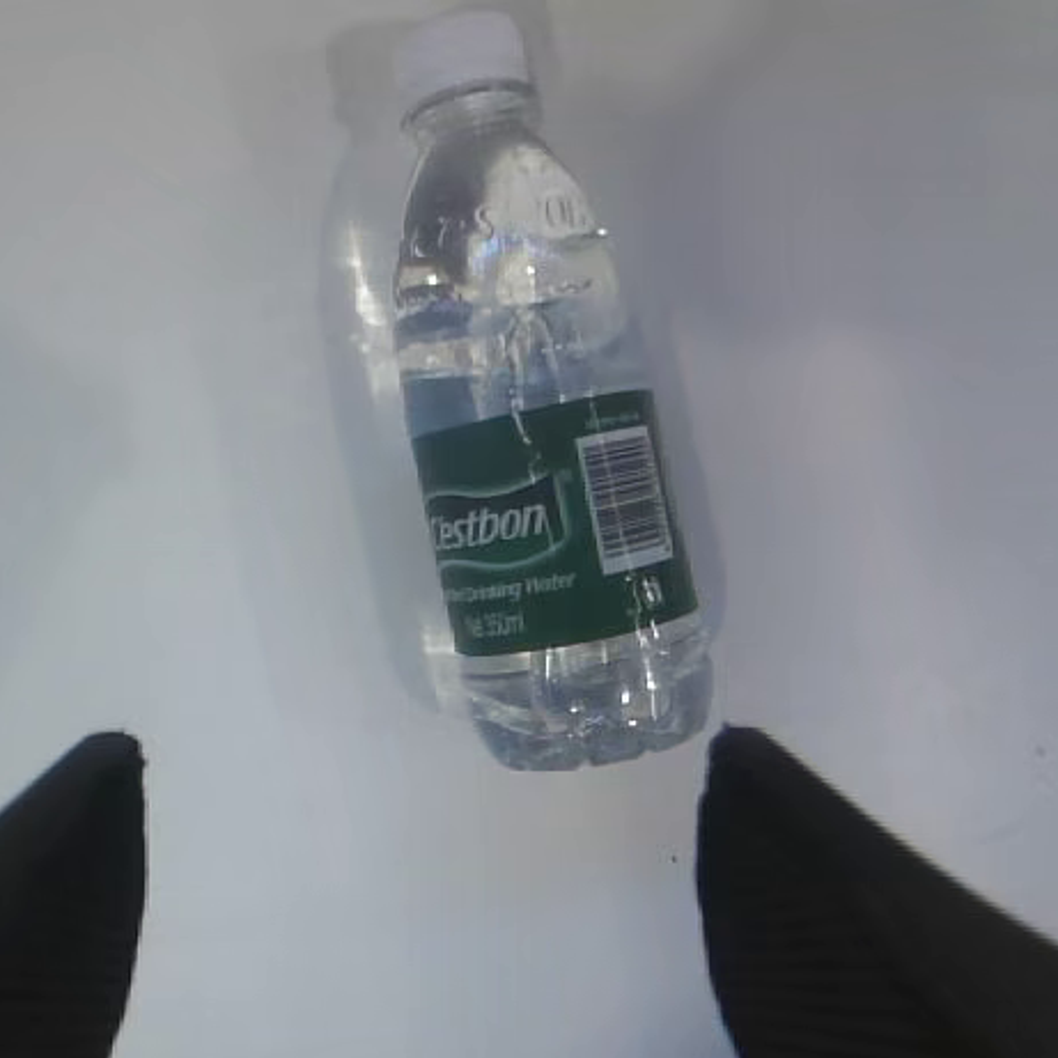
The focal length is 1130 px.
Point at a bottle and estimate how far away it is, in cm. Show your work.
Pixel: (519, 349)
Edges: (404, 416), (644, 364)
Apparent span = √((644 - 404)² + (416 - 364)²) = 246 px
Physical span ≈ 6.0 cm
Depth = focal length · physical span / apparent span = 1130 · 6.0 / 246 = 27.6 cm
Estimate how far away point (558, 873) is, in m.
0.316
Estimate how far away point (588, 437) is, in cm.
26.2
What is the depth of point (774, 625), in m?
0.314
